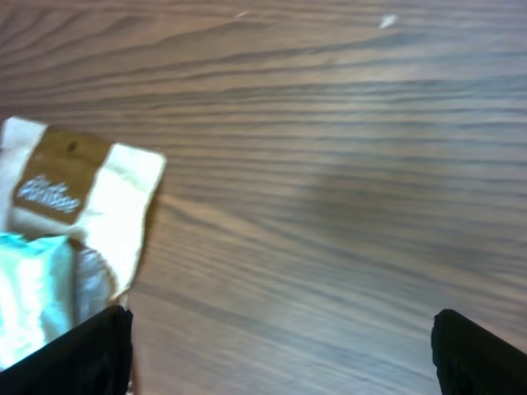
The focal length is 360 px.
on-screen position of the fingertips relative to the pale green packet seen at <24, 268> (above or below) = below
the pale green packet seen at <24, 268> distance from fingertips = 20.9 cm
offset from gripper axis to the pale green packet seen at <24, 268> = left: 16.8 cm / down: 6.2 cm
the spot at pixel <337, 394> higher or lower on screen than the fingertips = lower
